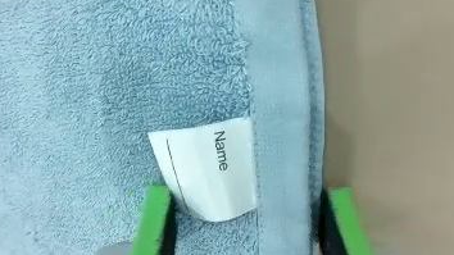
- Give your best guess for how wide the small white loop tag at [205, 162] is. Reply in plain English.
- Somewhere near 2.7 cm.
